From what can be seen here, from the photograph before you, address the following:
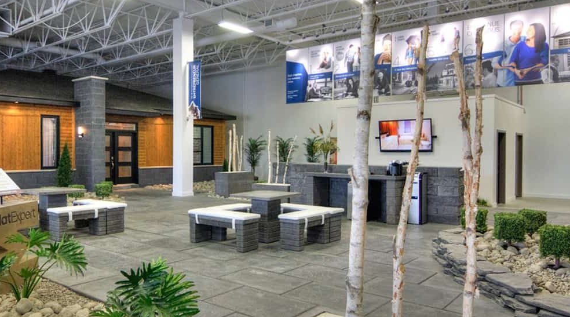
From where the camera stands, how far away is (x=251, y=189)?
45.1 feet

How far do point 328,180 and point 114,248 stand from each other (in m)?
4.95

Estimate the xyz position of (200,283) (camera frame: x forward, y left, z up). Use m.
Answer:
(4.33, 0.82, -1.20)

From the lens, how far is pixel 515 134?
11.8m

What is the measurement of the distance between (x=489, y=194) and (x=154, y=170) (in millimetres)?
11337

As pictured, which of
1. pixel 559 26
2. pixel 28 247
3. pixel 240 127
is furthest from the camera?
pixel 240 127

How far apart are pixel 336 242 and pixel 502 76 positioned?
19.7ft

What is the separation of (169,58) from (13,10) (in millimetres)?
7501

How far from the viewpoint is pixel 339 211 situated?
6.56 m

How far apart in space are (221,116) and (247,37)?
360 centimetres

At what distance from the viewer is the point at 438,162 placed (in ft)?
33.8

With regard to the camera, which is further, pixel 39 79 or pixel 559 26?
pixel 39 79

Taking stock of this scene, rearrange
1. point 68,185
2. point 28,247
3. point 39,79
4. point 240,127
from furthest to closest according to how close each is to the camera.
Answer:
1. point 240,127
2. point 39,79
3. point 68,185
4. point 28,247

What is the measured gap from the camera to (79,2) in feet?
39.7

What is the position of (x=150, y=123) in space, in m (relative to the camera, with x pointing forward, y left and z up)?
(16.97, 5.06, 1.33)

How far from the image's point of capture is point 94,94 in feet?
44.8

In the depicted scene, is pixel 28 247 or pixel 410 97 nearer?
pixel 28 247

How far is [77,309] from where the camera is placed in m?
3.36

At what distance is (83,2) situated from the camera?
12.0 meters

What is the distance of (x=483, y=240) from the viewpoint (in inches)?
218

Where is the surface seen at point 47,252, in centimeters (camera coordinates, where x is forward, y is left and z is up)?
(340, 182, -72)

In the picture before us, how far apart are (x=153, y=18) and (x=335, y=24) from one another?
19.5 feet

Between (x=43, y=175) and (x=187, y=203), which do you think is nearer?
(x=187, y=203)
